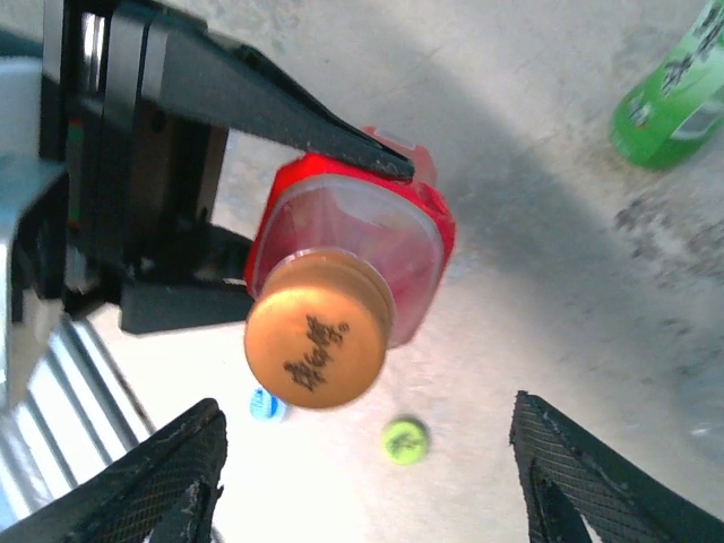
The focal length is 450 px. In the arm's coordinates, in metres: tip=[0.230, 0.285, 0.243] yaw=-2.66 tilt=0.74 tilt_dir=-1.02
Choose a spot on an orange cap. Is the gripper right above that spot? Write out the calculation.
Orange cap: at (320, 317)
Going straight down, the gripper lands at: (389, 395)
Error right in the image: about -0.008 m
Error up in the image: about 0.020 m
Image right, in the arm's axes = (cos(yaw), sin(yaw)) = (cos(-2.66), sin(-2.66)) = (-0.886, -0.463)
Image up, in the arm's axes = (-sin(yaw), cos(yaw)) = (0.463, -0.886)
Move = error right * image right + error up * image up = -0.008 * (-0.886, -0.463) + 0.020 * (0.463, -0.886) = (0.016, -0.014) m
Goal = tip + move = (0.230, 0.285) + (0.016, -0.014) = (0.246, 0.271) m
Distance to move = sqrt(0.016^2 + (-0.014)^2) = 0.021 m
Lined up (within 0.02 m)? 0.021 >= 0.02, so no
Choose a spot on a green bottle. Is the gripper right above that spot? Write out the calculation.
Green bottle: at (670, 115)
Going straight down, the gripper lands at: (389, 395)
Error right in the image: about 0.192 m
Error up in the image: about 0.181 m
Image right, in the arm's axes = (cos(yaw), sin(yaw)) = (cos(-2.66), sin(-2.66)) = (-0.886, -0.463)
Image up, in the arm's axes = (-sin(yaw), cos(yaw)) = (0.463, -0.886)
Move = error right * image right + error up * image up = 0.192 * (-0.886, -0.463) + 0.181 * (0.463, -0.886) = (-0.086, -0.249) m
Goal = tip + move = (0.230, 0.285) + (-0.086, -0.249) = (0.144, 0.036) m
Distance to move = sqrt((-0.086)^2 + (-0.249)^2) = 0.263 m
Lined up (within 0.02 m)? 0.263 >= 0.02, so no
